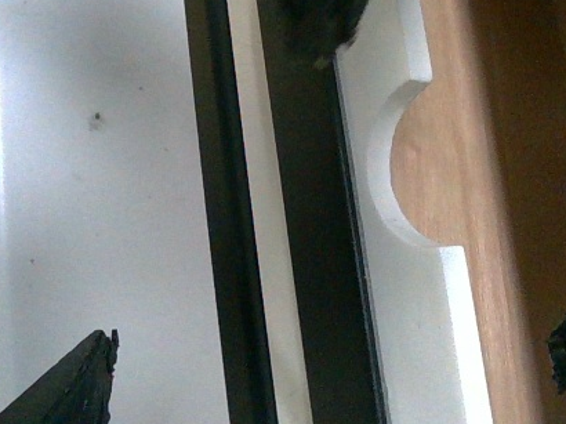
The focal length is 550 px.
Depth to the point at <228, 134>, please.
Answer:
13.9 centimeters.
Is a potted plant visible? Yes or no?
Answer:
No.
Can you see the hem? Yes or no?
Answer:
No.
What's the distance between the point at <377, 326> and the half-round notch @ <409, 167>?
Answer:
About 10.8 centimeters.
